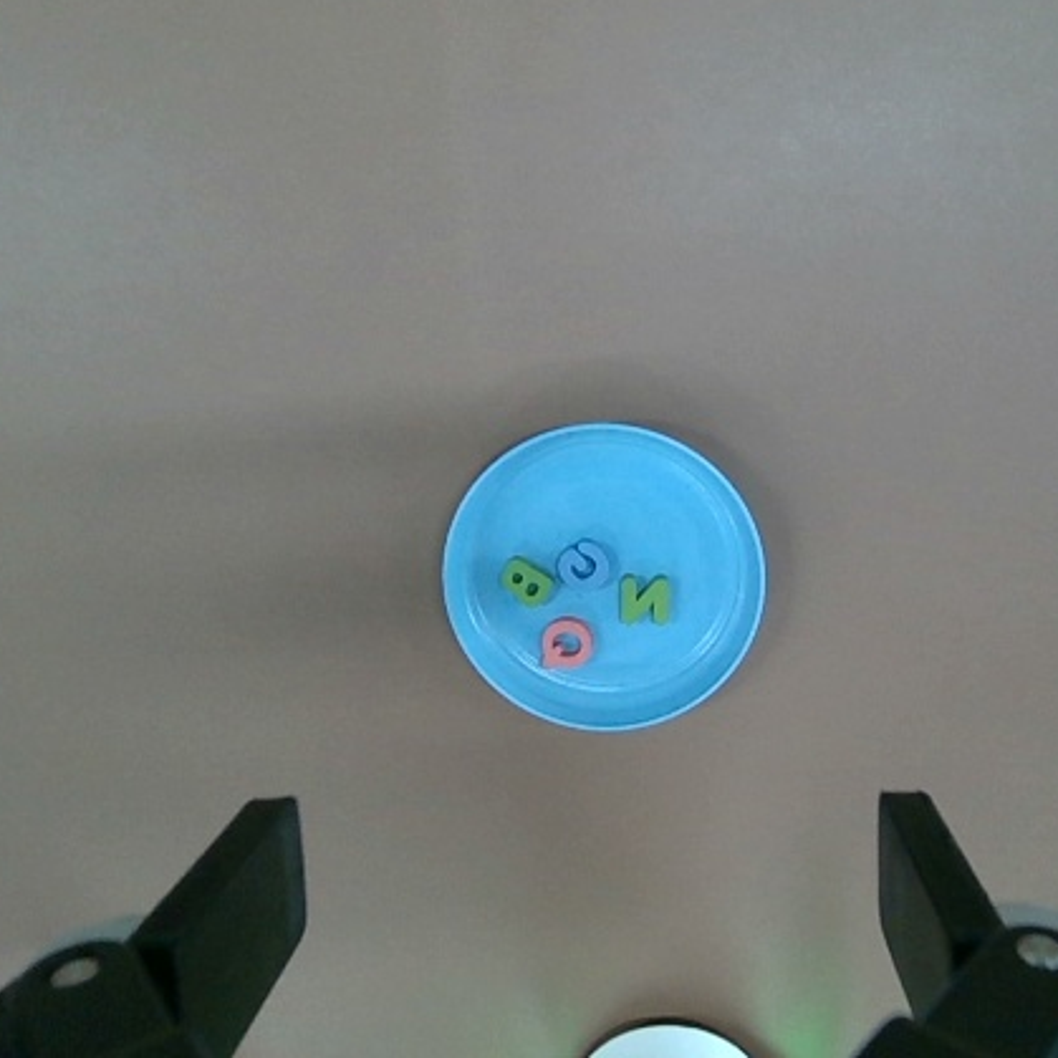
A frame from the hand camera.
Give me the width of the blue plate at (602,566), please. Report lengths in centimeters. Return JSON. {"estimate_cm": 19.6}
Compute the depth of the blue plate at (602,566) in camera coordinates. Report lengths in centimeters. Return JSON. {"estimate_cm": 61.5}
